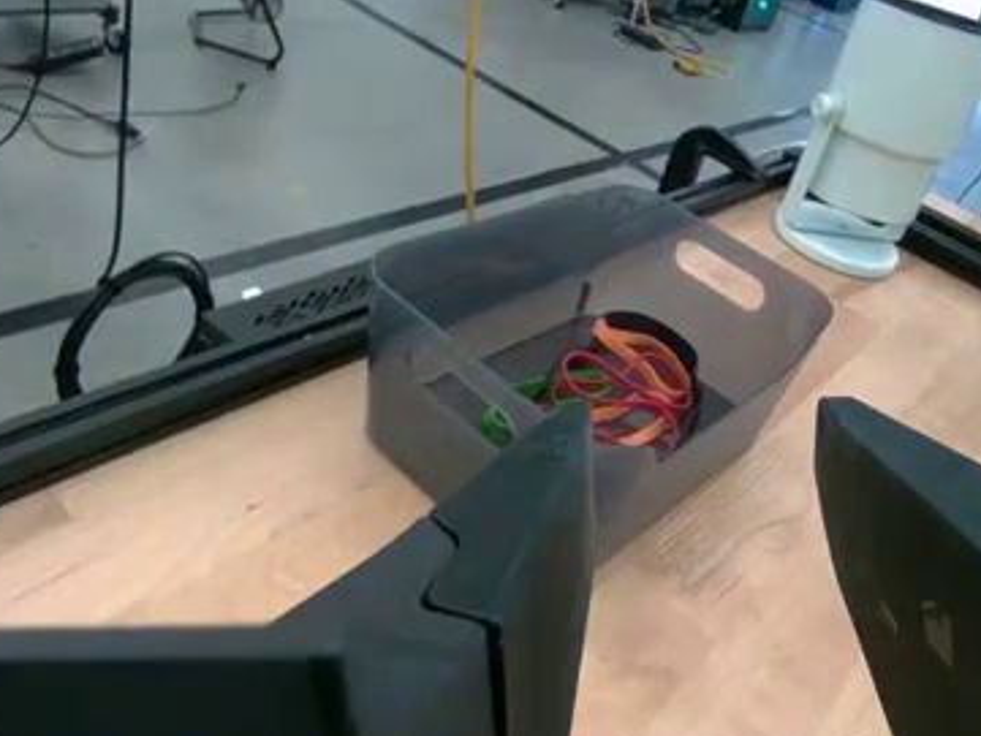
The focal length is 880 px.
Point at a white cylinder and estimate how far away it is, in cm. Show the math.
Position in the image: (922, 55)
Endpoints: (832, 87), (964, 136)
Span in the image = √((964 - 832)² + (136 - 87)²) = 141 px
Actual span ≈ 9.9 cm
Depth = focal length × actual span / span in the image = 880 × 9.9 / 141 = 61.8 cm
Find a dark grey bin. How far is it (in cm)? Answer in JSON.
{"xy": [493, 289], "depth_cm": 42.9}
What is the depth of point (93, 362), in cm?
150.4
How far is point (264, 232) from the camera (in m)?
2.023
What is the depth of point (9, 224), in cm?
177.0
